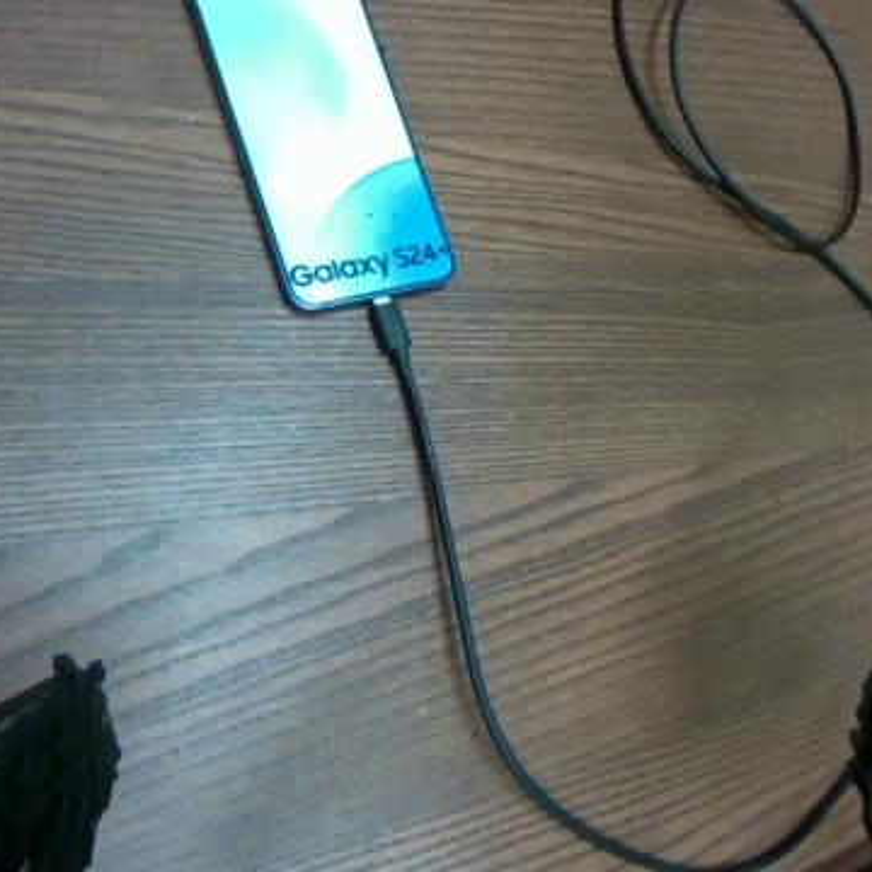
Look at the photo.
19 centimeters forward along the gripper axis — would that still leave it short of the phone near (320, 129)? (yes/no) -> yes
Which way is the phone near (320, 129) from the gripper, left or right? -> left
